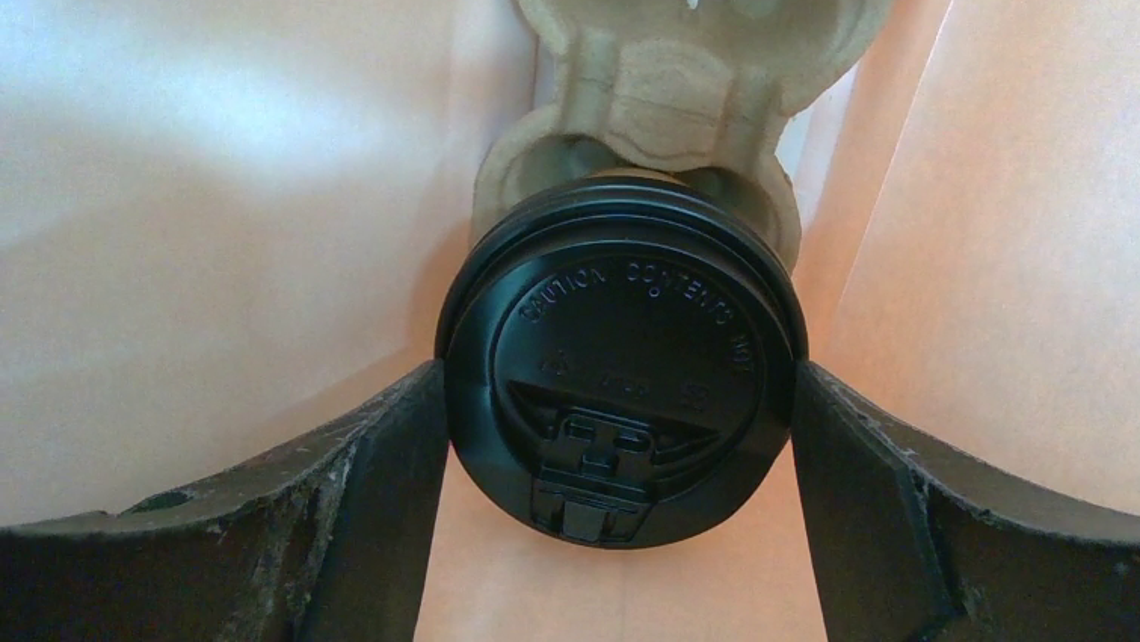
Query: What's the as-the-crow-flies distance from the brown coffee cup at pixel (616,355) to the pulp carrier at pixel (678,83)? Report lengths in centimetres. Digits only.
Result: 7.8
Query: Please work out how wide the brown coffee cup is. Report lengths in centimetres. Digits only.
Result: 7.7
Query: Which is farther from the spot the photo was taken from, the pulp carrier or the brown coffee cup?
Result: pulp carrier
